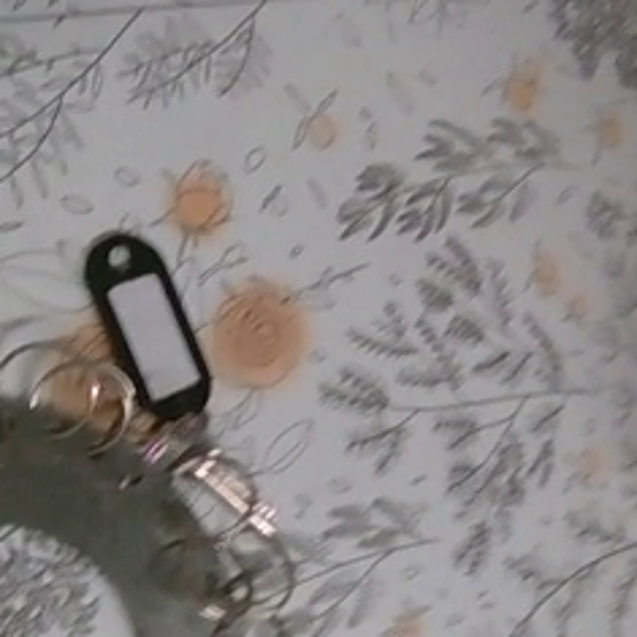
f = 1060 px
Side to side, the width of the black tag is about 2.1 cm.
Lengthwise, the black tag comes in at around 4.9 cm.
